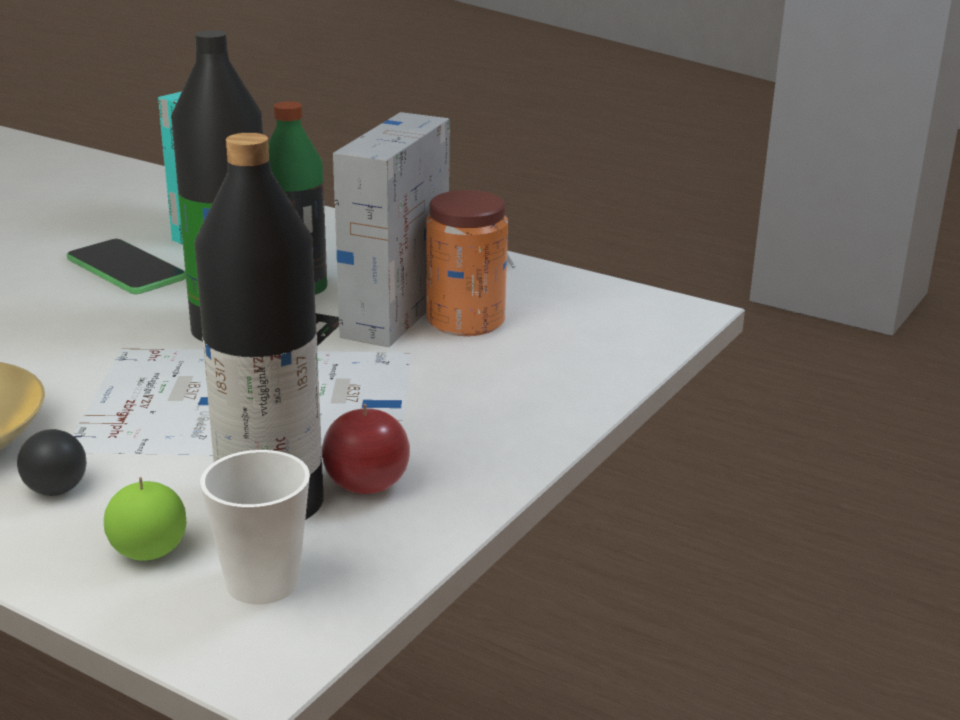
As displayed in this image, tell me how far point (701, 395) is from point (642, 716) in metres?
0.978

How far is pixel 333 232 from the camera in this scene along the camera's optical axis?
1.641 metres

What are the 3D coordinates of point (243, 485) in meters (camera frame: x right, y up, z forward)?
(-0.178, -0.095, 0.980)

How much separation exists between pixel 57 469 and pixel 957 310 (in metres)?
2.493

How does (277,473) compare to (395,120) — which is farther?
(395,120)

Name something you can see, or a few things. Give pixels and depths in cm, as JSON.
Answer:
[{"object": "bottle", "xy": [259, 317], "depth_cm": 96.4}, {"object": "box", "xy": [386, 224], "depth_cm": 128.7}]

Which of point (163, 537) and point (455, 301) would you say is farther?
point (455, 301)

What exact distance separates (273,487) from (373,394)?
0.284 meters

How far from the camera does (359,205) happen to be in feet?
4.231

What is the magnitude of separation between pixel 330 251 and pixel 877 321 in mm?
1724

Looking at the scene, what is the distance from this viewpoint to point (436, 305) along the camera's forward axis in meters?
1.368

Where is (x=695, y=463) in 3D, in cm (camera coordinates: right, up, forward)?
(40.1, -19.2, 241.7)

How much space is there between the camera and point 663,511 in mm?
2270

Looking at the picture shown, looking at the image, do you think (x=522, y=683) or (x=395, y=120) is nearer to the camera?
(x=395, y=120)

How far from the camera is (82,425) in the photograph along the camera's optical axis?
3.912 feet

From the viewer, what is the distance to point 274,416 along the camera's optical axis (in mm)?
1003

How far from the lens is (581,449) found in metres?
1.169

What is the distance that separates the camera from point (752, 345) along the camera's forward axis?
9.426 ft
